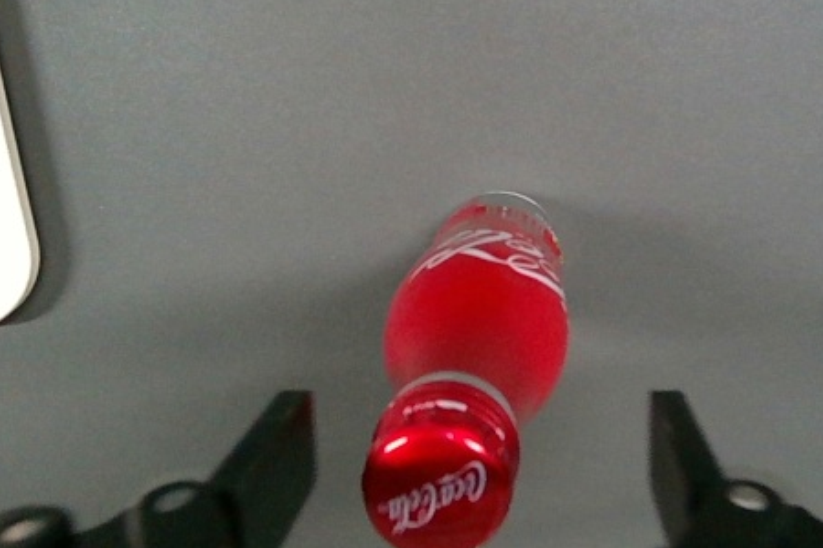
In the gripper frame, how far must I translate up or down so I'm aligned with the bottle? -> 1.6cm up
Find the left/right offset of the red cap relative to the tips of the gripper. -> 0.2cm to the left
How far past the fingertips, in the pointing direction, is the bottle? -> 1.3cm
